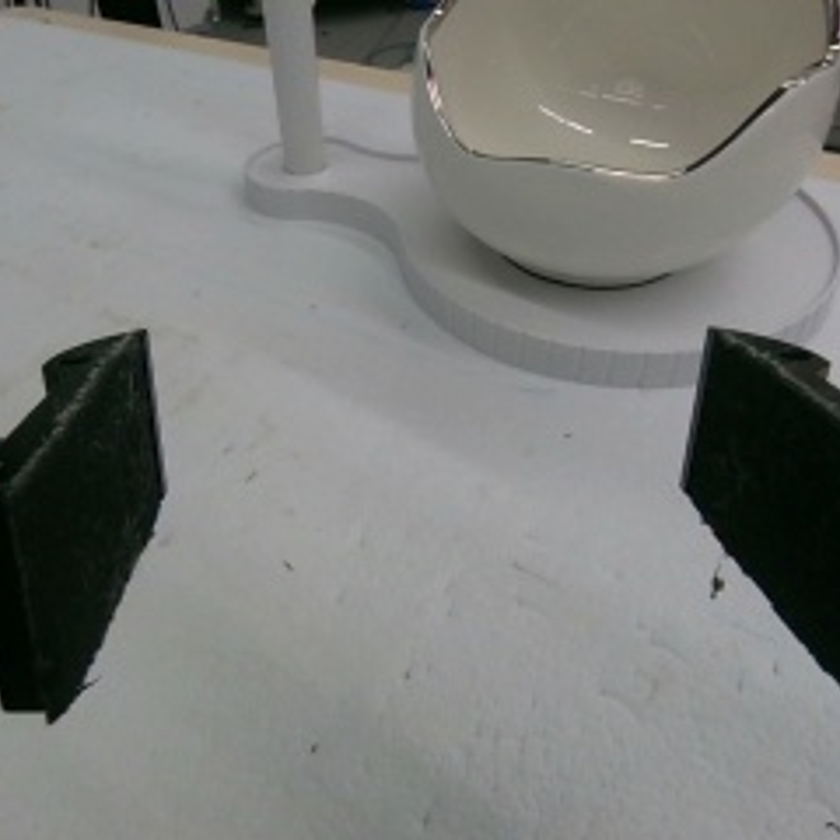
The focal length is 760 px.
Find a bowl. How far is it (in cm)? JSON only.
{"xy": [624, 117], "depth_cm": 29.5}
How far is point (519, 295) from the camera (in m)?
0.27
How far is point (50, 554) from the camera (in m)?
0.08
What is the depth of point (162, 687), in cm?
18.6
